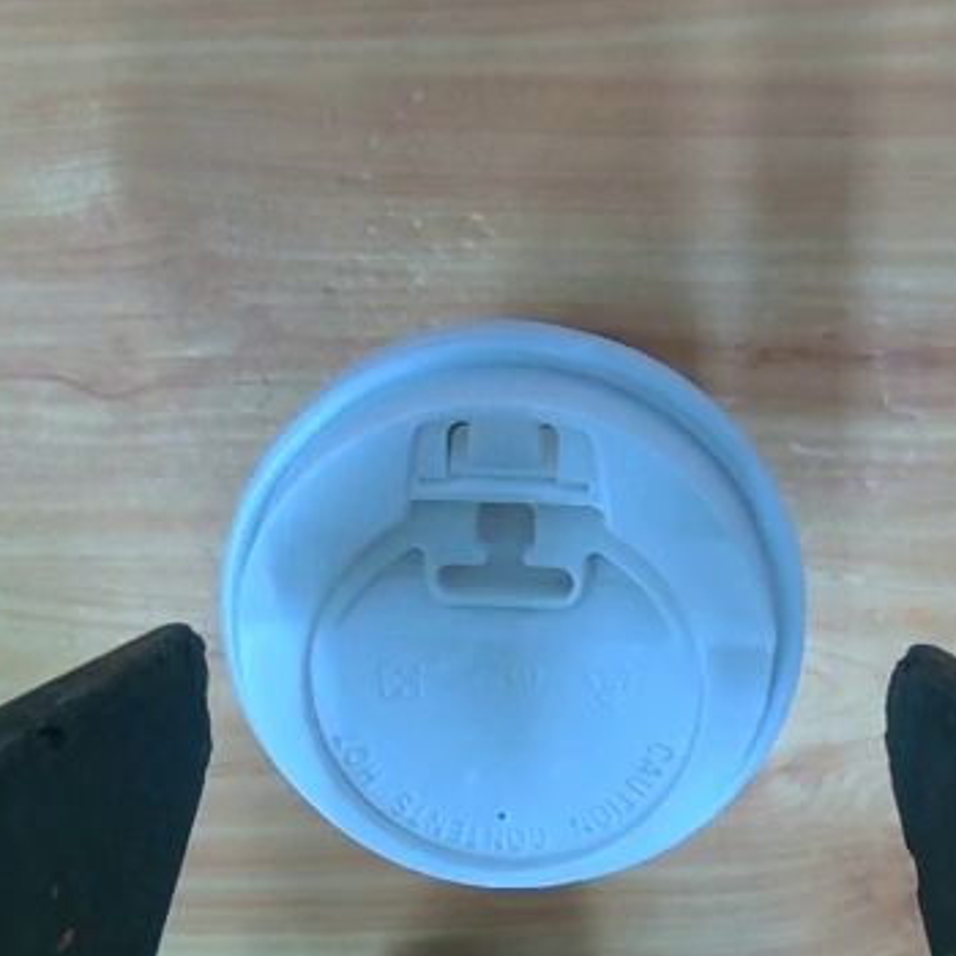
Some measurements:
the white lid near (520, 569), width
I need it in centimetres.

8.4 centimetres or so.

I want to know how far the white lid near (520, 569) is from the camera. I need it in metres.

The depth is 0.169 metres.

